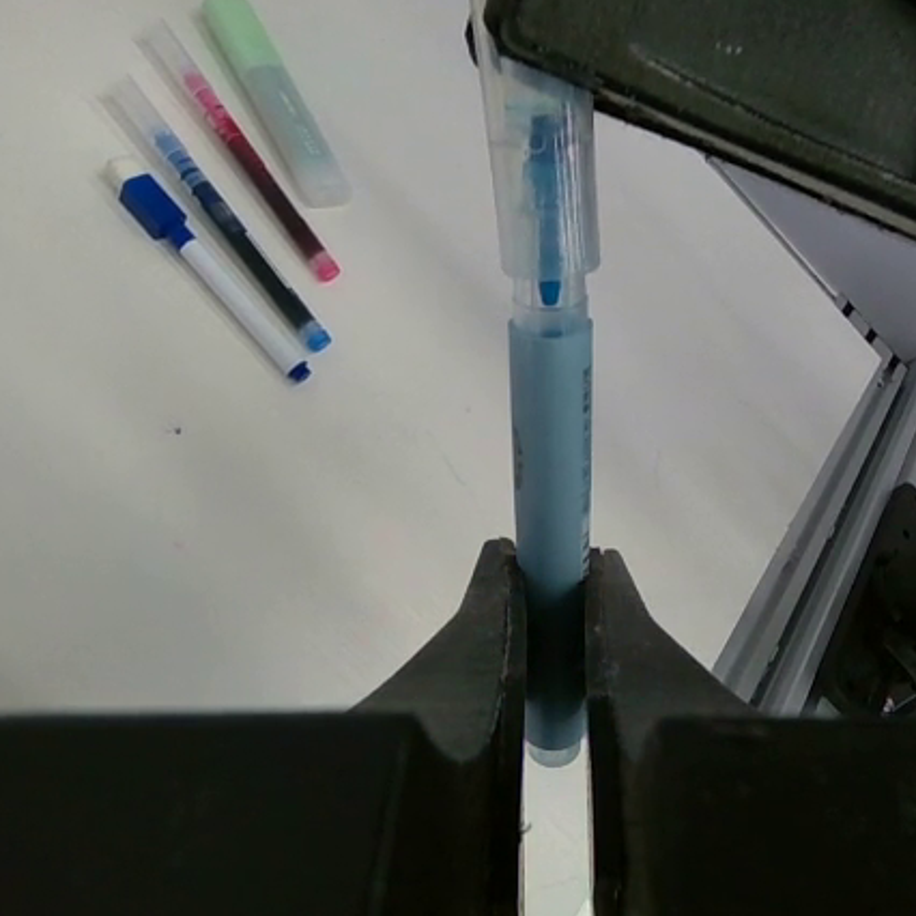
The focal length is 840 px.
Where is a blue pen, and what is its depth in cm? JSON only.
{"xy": [130, 102], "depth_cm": 35.4}
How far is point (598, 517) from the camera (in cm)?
40.8
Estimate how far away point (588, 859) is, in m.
0.324
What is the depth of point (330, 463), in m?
0.337
